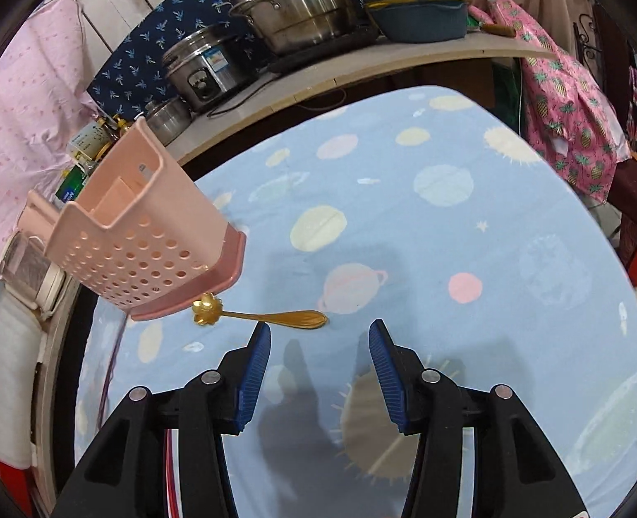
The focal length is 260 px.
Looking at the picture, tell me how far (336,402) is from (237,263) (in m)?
0.14

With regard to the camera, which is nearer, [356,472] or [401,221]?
[356,472]

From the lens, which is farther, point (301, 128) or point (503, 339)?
point (301, 128)

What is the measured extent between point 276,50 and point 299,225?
58.3 centimetres

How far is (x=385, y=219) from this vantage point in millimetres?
173

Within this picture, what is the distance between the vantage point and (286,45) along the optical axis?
459 millimetres

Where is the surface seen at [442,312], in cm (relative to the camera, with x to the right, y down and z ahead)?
(6.6, 2.8, 12.2)

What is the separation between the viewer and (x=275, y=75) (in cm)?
55.7

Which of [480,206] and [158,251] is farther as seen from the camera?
[158,251]

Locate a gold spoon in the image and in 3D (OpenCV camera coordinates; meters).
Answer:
(260, 315), at (-0.041, 0.039, 0.173)

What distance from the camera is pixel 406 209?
0.17m

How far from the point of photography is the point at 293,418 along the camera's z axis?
0.12m

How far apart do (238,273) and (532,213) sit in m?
0.23

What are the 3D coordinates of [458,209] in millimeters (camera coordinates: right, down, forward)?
(94, -34, 152)

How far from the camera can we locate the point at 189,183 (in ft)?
0.58

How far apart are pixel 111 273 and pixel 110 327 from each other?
183 millimetres

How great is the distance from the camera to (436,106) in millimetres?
237

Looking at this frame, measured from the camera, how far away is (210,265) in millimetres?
191
